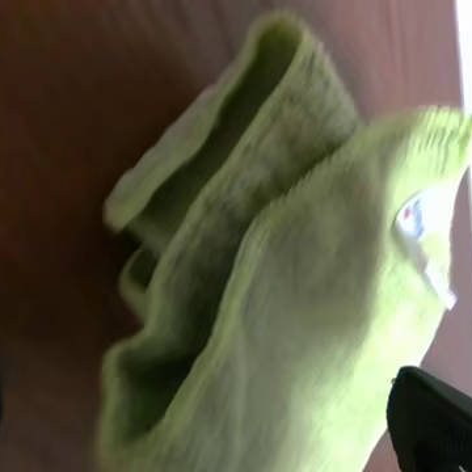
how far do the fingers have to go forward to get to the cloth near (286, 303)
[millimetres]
10 millimetres
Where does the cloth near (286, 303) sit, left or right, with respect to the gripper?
right
